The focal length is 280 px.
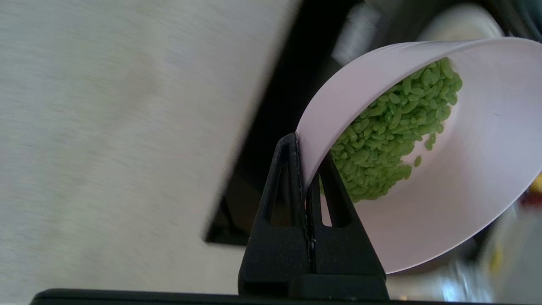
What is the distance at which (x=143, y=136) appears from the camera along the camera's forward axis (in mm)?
317

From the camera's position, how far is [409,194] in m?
0.175

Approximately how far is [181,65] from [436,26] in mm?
302

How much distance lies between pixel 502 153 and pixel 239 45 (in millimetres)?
305

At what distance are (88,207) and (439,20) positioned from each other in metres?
0.452

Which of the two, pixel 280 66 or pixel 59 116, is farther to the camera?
pixel 280 66

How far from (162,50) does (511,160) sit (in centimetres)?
32.4

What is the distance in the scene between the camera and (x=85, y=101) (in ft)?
0.921

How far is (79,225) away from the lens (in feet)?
0.979

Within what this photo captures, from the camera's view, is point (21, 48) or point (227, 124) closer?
point (21, 48)

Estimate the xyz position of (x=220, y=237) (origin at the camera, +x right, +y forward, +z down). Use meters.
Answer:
(-0.073, 0.393, 0.115)

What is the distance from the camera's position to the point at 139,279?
34.5 cm

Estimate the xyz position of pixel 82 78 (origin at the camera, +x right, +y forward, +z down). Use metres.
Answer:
(-0.191, 0.276, -0.078)

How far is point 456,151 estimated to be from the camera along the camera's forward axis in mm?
163

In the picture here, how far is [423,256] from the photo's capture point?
0.514 feet

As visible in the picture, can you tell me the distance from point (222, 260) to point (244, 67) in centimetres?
27.5

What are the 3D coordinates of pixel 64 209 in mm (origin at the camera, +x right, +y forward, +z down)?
(-218, 288, 56)

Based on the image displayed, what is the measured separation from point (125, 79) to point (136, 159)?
0.291 feet

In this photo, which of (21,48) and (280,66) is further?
(280,66)

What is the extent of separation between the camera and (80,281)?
31.0cm

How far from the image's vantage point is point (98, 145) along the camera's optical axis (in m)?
0.294
